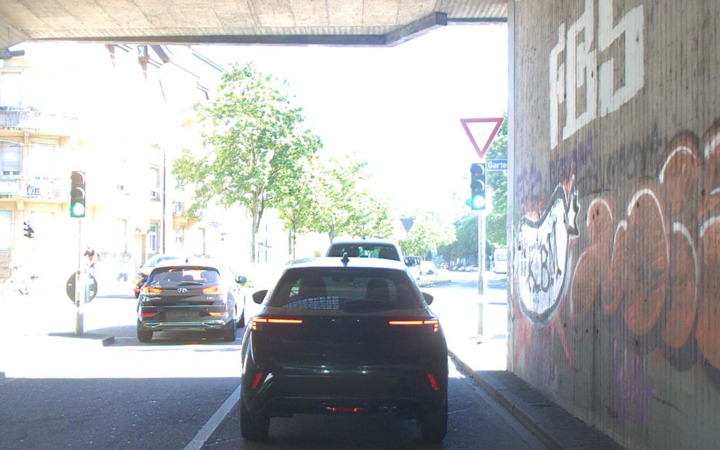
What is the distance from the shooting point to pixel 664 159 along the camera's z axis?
5952 millimetres

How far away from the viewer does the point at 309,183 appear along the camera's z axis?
53295 millimetres

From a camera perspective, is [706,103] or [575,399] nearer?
[706,103]

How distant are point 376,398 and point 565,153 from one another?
3619mm

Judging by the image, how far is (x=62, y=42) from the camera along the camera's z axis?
13246 mm

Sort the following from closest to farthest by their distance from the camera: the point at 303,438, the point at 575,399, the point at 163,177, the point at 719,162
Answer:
the point at 719,162, the point at 303,438, the point at 575,399, the point at 163,177

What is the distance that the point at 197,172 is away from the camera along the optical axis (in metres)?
51.5

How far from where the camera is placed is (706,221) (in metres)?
5.27

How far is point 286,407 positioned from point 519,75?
623cm

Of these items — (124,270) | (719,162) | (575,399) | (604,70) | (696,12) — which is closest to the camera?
(719,162)

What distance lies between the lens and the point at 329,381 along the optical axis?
21.2 ft

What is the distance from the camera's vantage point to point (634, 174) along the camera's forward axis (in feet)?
21.6

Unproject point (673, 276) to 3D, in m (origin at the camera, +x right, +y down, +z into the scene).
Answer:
(2.17, 0.34, 5.78)

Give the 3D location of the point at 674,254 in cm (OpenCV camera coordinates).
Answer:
(218, 20, 579)

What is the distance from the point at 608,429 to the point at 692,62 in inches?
124

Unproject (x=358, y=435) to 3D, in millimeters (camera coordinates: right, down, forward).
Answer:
(-11, 1554, 6446)

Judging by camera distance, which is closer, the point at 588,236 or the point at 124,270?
the point at 588,236

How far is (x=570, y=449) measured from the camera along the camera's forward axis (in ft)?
22.1

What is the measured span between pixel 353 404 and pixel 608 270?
2516 millimetres

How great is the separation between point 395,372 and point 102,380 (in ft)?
18.0

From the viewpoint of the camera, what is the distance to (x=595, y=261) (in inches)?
299

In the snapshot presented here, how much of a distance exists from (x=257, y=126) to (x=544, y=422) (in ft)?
145

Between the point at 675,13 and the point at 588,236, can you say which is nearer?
the point at 675,13
